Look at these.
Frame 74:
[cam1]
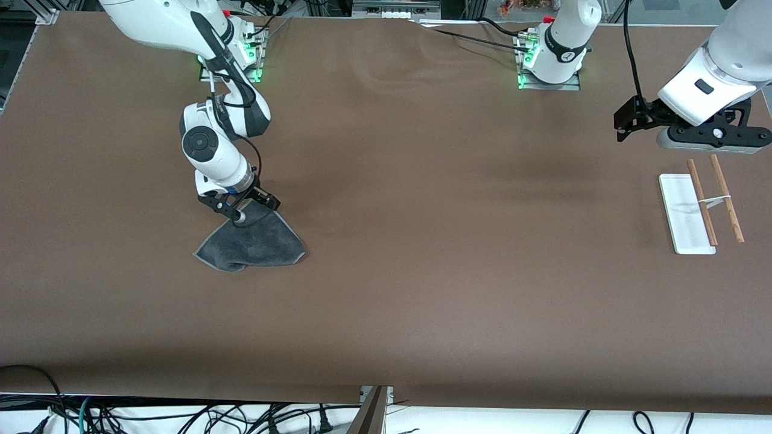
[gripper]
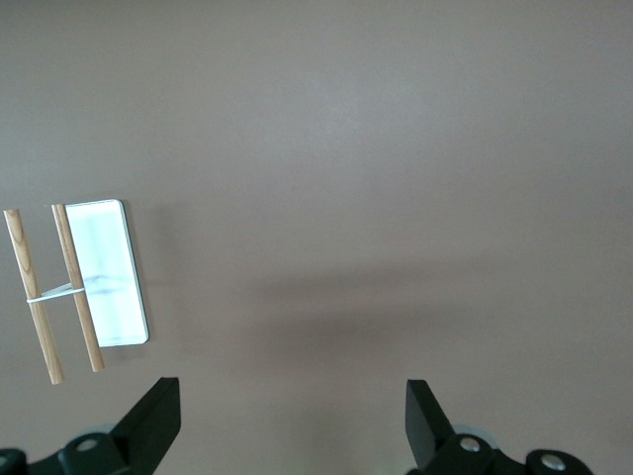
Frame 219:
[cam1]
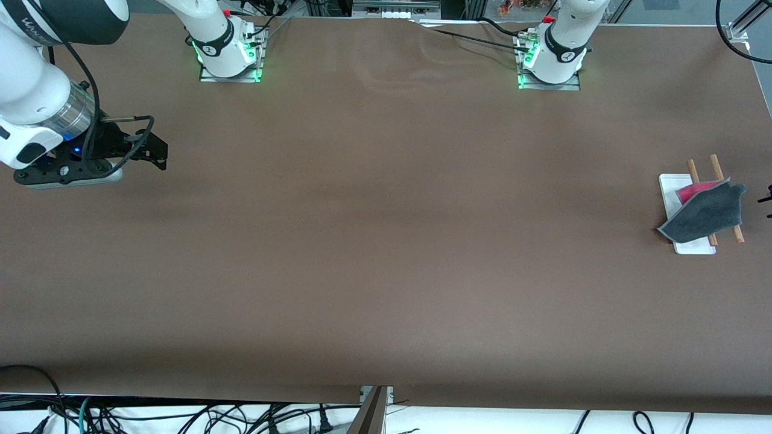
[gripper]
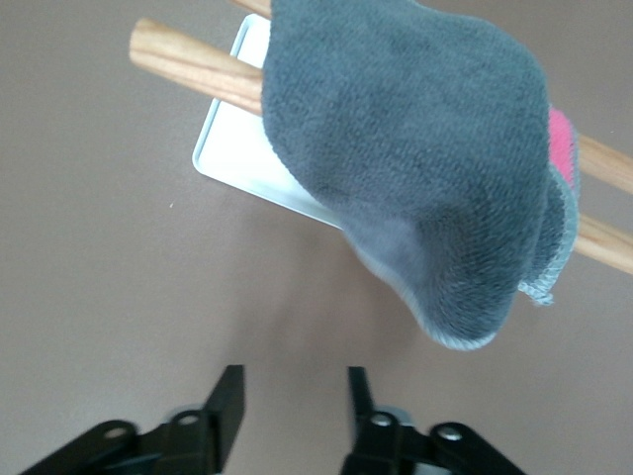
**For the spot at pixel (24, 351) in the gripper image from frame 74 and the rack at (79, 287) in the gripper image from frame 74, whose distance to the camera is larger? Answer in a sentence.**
Between the spot at pixel (24, 351) in the gripper image from frame 74 and the rack at (79, 287) in the gripper image from frame 74, the more distant from the lens is the spot at pixel (24, 351) in the gripper image from frame 74.

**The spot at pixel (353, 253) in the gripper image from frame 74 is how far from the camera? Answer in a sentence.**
The spot at pixel (353, 253) in the gripper image from frame 74 appears at a camera distance of 23.0 inches.

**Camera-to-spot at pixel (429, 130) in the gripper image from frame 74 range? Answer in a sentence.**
From the lens, the spot at pixel (429, 130) in the gripper image from frame 74 is about 21.2 inches away.

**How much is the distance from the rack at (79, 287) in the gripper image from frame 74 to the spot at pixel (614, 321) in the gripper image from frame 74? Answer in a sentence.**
Between the rack at (79, 287) in the gripper image from frame 74 and the spot at pixel (614, 321) in the gripper image from frame 74, the distance is 30.8 inches.

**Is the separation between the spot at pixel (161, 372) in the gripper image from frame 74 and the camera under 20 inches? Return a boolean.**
false

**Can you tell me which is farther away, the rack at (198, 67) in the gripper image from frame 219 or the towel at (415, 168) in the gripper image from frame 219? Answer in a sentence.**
Ranking the rack at (198, 67) in the gripper image from frame 219 and the towel at (415, 168) in the gripper image from frame 219 by depth, the farther comes out as the rack.

